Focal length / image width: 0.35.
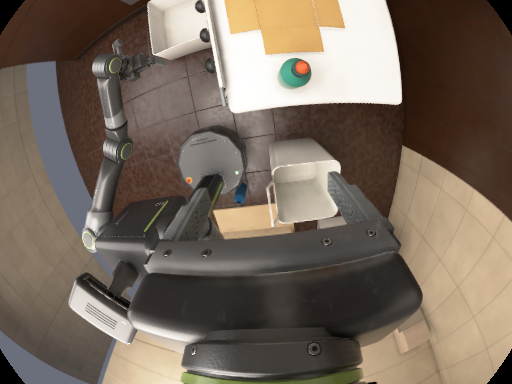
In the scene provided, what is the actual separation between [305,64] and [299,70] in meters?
0.018

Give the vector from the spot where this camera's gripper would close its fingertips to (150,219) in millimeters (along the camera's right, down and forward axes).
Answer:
(-312, 81, 289)

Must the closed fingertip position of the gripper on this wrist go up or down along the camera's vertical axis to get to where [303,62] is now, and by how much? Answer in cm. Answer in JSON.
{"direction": "up", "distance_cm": 24.9}

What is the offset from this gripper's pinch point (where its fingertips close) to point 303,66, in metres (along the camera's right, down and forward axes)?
(0.081, -0.239, 0.119)

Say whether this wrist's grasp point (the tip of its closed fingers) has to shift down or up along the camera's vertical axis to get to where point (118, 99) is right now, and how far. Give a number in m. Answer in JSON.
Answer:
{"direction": "up", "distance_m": 0.254}

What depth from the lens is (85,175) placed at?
1595 mm

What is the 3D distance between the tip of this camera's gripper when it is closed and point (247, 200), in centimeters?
151.2

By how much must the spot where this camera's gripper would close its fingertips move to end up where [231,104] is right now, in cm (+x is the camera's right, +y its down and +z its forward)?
(-8.6, -26.6, 34.5)

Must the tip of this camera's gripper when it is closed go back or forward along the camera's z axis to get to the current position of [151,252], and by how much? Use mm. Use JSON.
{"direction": "back", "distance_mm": 72}

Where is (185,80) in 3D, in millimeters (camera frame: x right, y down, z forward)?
(-554, -876, 1161)

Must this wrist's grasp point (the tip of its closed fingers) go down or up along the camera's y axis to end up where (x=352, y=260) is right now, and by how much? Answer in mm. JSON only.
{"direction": "down", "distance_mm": 28}

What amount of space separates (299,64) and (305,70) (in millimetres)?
17

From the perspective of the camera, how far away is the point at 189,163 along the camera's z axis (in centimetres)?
123.1

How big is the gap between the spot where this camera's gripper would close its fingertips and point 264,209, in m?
1.526

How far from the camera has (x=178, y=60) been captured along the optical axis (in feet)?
3.520

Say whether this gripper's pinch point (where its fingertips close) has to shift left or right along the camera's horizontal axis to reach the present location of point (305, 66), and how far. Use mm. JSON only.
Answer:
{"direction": "right", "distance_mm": 85}

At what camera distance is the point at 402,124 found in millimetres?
1218

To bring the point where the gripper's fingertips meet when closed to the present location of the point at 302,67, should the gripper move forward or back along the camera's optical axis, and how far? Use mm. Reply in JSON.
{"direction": "forward", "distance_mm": 120}

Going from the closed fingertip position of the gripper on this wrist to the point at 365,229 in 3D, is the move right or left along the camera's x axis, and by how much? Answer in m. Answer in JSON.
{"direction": "right", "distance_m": 0.037}

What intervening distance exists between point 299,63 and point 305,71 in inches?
0.79
